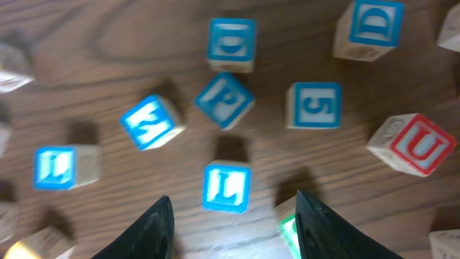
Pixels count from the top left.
Q1. How far sideways must you move the gripper to be aligned with the cube at x=411, y=144?
A1. 11.7 centimeters to the right.

Q2. Along the gripper's pointing direction, how far is the fingertip plane from the cube at x=411, y=144?
A2. 5.9 centimeters.

Q3. Need the vertical delta between the gripper's pointing axis and the cube at x=411, y=144 in end-effector coordinates.
A3. 0.1 centimeters up.

